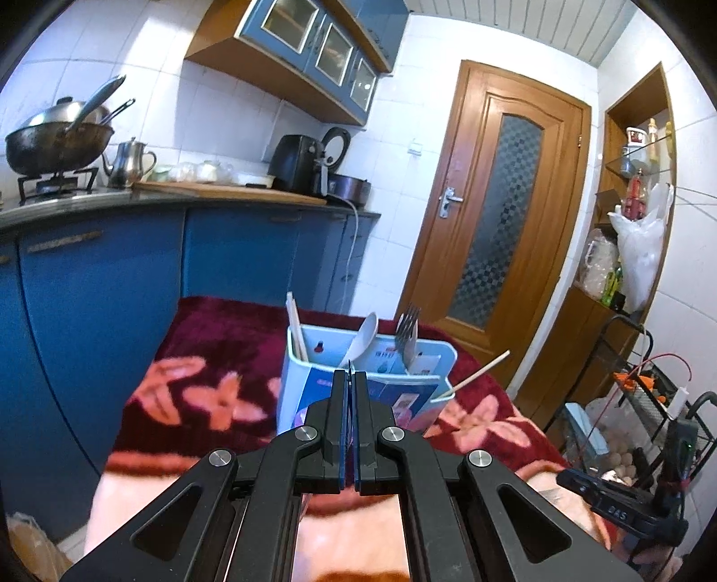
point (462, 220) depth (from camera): 138 centimetres.
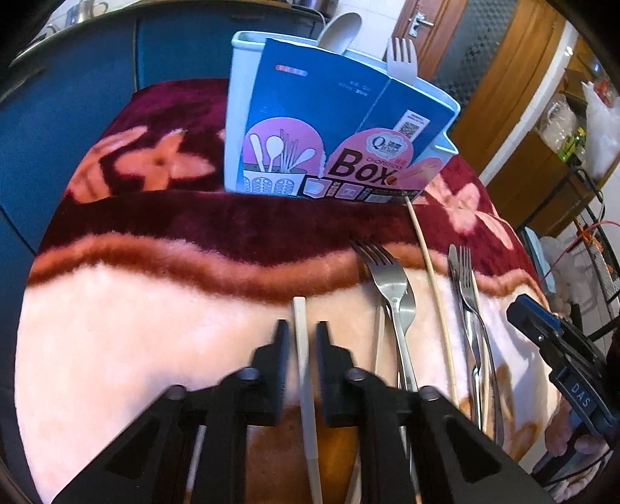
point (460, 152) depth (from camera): 114 centimetres.
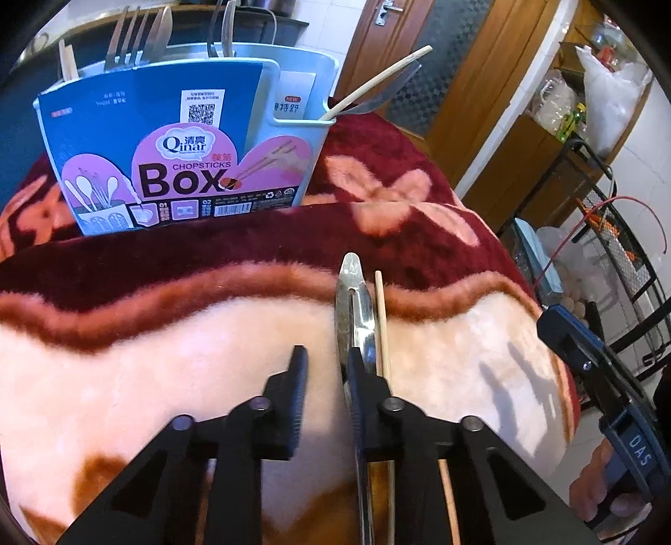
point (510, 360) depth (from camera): 16 centimetres.
